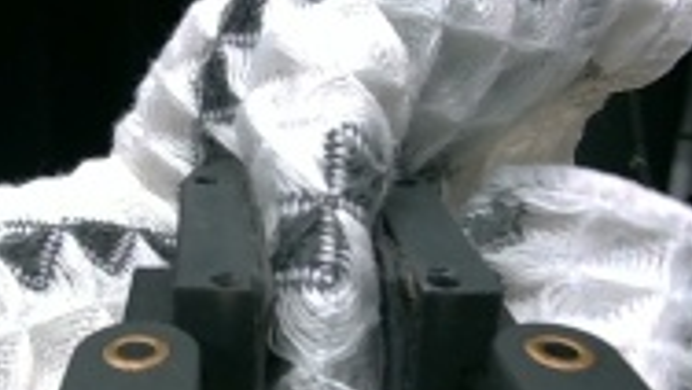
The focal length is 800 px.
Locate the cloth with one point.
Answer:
(406, 101)

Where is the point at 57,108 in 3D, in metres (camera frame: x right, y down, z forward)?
(-0.671, -0.200, 1.778)

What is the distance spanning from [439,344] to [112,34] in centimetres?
181.6

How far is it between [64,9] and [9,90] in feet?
0.768

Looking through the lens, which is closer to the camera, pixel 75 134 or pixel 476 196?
pixel 476 196

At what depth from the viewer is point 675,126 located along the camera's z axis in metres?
2.106

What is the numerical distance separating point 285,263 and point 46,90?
1.789m

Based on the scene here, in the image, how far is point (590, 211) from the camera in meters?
0.115

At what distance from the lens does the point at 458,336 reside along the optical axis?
0.254 ft

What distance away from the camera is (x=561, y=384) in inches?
2.73

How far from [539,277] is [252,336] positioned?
0.050 m

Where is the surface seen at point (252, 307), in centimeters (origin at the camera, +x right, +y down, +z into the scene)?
(-0.9, 1.0, 7.5)

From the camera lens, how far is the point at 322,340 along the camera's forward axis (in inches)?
3.22

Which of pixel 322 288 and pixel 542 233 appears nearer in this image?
pixel 322 288

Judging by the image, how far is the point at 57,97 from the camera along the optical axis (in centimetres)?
177.1

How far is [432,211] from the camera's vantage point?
0.299ft

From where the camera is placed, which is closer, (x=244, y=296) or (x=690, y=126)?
(x=244, y=296)

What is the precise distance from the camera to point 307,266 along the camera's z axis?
0.272ft
